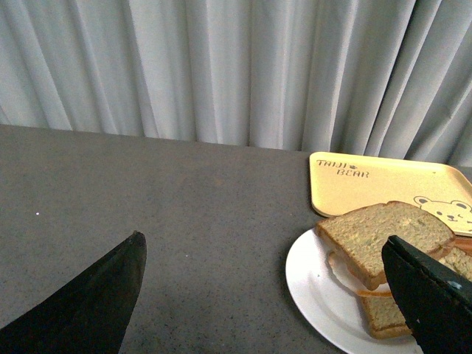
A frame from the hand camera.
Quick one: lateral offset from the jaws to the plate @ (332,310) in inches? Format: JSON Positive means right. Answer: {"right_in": 4.1}
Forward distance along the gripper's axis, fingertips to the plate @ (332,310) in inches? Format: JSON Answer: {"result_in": 5.6}
